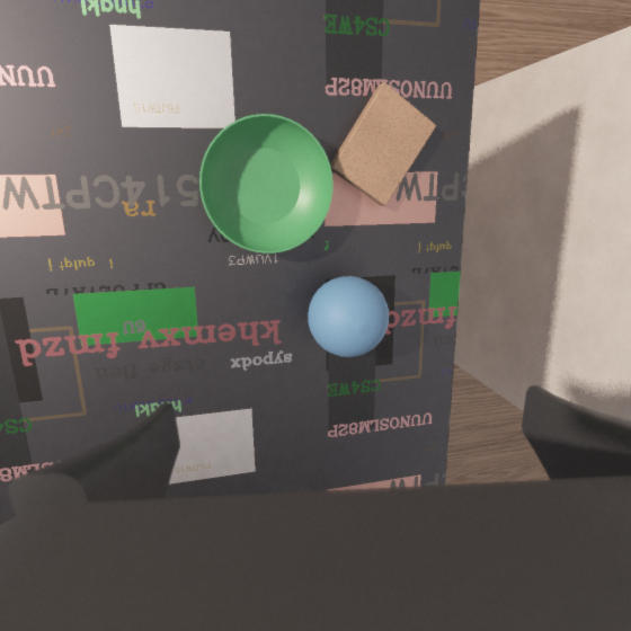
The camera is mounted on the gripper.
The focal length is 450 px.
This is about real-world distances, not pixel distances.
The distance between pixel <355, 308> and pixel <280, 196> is 4in.
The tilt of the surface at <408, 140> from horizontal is 0 degrees.
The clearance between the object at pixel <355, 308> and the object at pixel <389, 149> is 2in.
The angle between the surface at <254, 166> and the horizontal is 0 degrees.
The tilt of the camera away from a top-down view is 20 degrees.
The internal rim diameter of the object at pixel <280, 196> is 3in.
